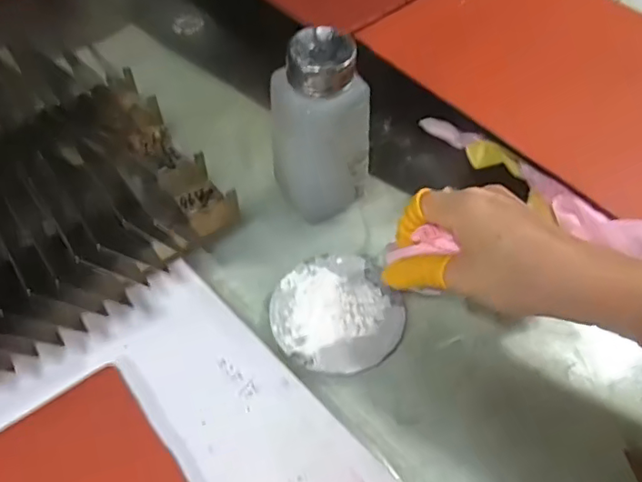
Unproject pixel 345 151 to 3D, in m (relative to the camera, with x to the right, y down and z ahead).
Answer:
(0.016, -0.058, 0.373)

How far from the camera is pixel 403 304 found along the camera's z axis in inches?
14.81

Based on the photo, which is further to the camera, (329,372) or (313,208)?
(313,208)

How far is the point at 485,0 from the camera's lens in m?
0.52

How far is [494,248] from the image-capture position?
0.988 feet

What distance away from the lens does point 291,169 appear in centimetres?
38.8

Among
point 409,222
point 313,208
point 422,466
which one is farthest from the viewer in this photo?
point 313,208

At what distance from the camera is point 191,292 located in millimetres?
382

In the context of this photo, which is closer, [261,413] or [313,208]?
[261,413]

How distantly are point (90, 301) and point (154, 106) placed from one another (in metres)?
0.15

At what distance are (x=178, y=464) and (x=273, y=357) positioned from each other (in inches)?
3.14

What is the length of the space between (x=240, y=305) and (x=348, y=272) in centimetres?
7.5

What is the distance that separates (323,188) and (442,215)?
0.303ft

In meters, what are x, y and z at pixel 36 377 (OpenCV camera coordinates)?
(-0.171, 0.082, 0.347)

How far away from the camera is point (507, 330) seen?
0.37 metres

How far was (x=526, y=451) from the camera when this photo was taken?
327 millimetres

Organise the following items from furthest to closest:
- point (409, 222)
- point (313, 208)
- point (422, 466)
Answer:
point (313, 208)
point (409, 222)
point (422, 466)

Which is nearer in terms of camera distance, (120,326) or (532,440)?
(532,440)

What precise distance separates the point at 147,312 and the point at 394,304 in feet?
0.53

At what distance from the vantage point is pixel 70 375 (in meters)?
0.35

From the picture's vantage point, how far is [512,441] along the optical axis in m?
0.33

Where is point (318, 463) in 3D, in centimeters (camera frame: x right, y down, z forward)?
(-0.1, 12.2, 31.7)

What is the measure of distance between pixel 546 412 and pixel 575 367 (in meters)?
0.04
